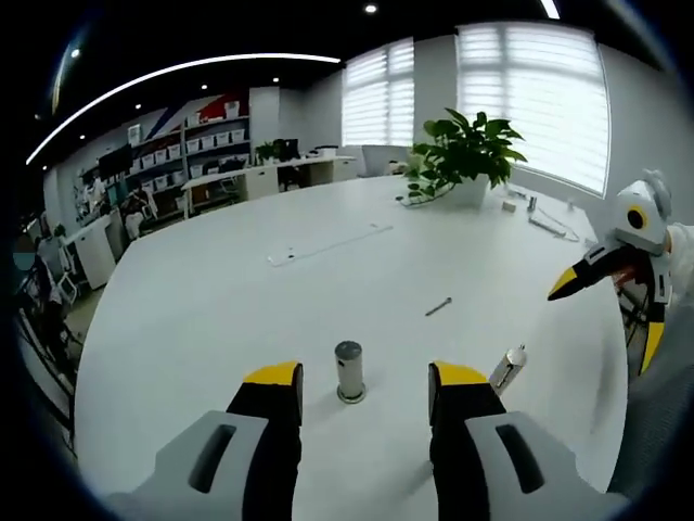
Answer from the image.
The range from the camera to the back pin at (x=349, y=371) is 0.16 m.
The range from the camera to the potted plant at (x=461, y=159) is 0.66 m.
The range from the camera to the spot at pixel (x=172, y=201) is 3.53 m.
